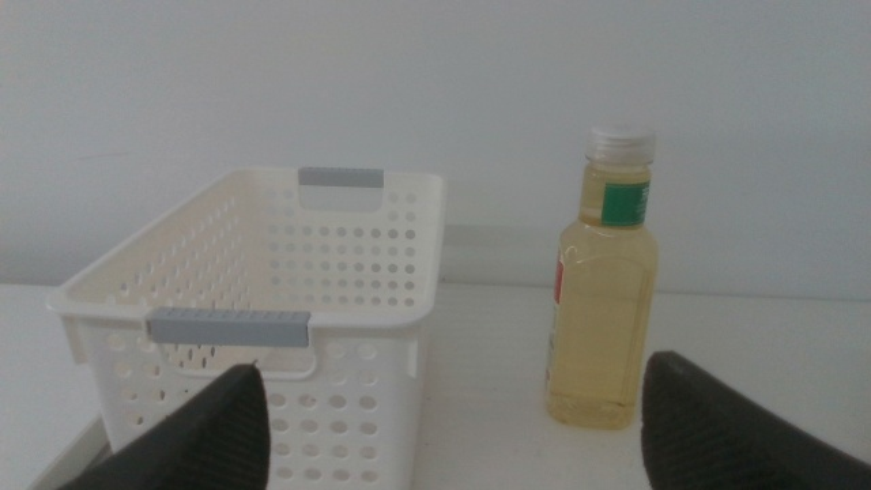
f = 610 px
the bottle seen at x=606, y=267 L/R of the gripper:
Right
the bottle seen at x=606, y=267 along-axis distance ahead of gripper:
245 millimetres
